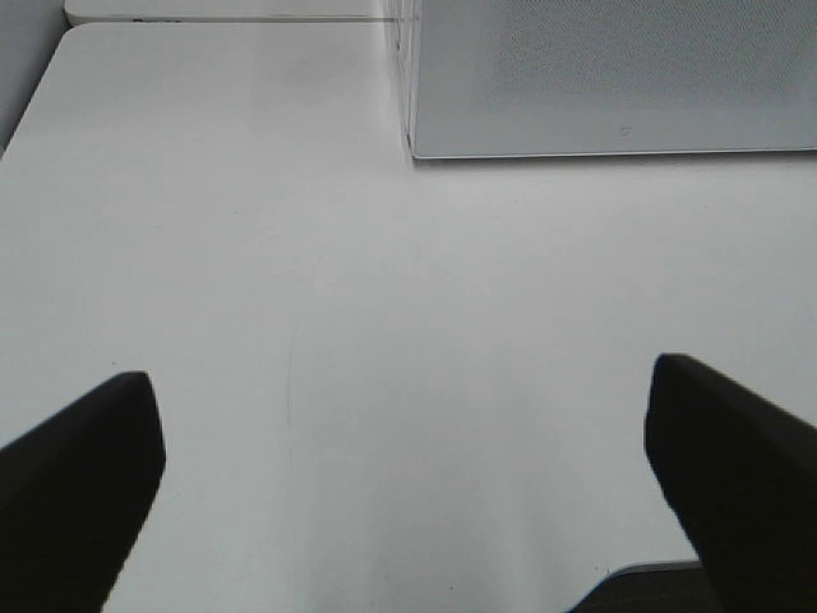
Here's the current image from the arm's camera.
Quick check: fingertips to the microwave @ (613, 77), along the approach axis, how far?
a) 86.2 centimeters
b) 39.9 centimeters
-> b
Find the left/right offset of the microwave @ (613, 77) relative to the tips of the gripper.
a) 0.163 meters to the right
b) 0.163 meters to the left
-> a
